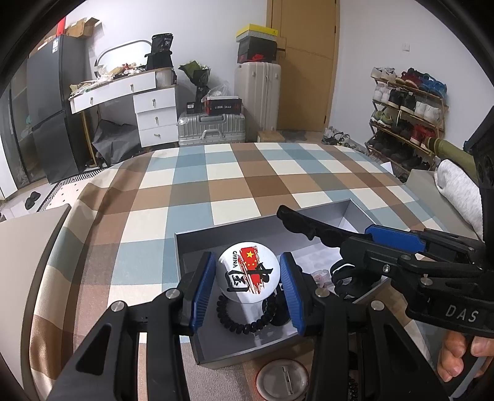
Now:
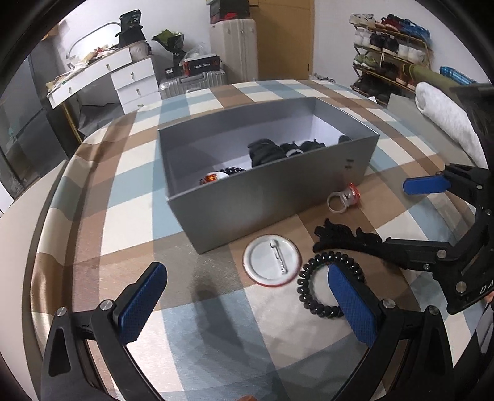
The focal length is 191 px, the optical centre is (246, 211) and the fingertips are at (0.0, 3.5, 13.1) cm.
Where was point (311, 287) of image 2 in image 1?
out of view
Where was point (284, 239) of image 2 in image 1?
[297, 363]
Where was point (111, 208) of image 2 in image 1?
[115, 287]
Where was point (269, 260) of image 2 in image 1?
[280, 383]
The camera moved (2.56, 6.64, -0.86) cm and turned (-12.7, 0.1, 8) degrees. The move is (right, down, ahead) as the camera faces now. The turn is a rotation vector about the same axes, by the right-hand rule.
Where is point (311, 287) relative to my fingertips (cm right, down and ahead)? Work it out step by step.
In image 1: out of view, so can't triangulate
Depth ≈ 12.1 cm
Right of the camera ≈ 4.5 cm
Down from the camera ≈ 5.4 cm
From the fingertips = (right, down, depth) - fingertips = (4.5, 5.4, 12.1) - (0.0, 3.5, 13.1) = (4.5, 1.9, -1.0) cm
Between the fingers? maybe
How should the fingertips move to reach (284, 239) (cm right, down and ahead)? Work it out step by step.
In image 1: (297, 363)
Lens distortion: too large to triangulate
Depth ≈ 14.3 cm
Right of the camera = (x - centre x) * depth / focal length = (284 - 246) * 14.3 / 191 = 2.8 cm
Down from the camera = (y - centre y) * depth / focal length = (239 - 211) * 14.3 / 191 = 2.1 cm
From the fingertips = (right, down, depth) - fingertips = (2.8, 2.1, 14.3) - (0.0, 3.5, 13.1) = (2.8, -1.4, 1.2) cm
Between the fingers? no
